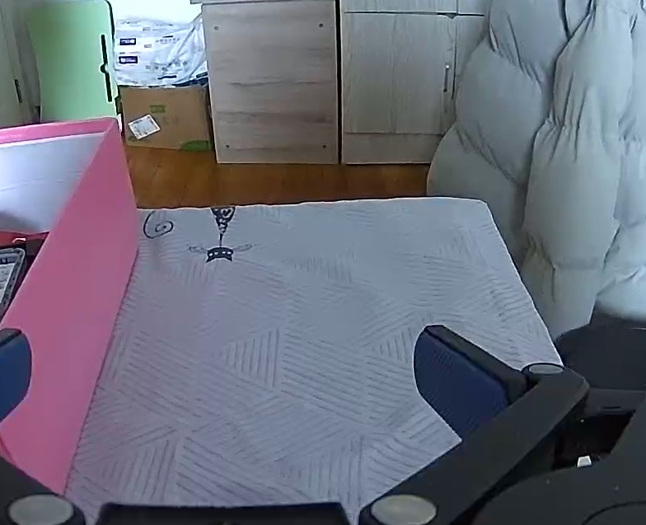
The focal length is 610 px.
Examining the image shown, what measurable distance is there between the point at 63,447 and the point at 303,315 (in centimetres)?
18.0

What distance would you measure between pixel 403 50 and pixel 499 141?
1.050 metres

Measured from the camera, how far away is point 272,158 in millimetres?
2180

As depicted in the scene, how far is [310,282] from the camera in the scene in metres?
0.437

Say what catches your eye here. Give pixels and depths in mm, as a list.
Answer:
- box [79, 285]: 333 mm
- grey puffer jacket [583, 121]: 722 mm
- table [310, 325]: 400 mm

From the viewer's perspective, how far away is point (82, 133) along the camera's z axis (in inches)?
17.24

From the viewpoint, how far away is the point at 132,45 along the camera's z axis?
2.056m

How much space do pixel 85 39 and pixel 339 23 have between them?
1.065 meters

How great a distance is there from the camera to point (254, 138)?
2.136 metres

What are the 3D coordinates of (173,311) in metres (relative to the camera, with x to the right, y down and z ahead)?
(-0.102, 0.035, 0.414)

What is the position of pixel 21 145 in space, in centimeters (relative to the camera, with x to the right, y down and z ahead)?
(-23.8, -9.1, 43.9)

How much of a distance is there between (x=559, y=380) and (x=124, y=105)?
2.346 m

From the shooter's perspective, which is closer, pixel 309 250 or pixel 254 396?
pixel 254 396

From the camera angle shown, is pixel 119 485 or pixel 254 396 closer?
pixel 119 485

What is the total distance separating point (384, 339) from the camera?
0.386 metres

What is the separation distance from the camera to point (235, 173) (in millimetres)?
2136

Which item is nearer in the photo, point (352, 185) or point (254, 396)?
point (254, 396)

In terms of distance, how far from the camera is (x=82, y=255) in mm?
339
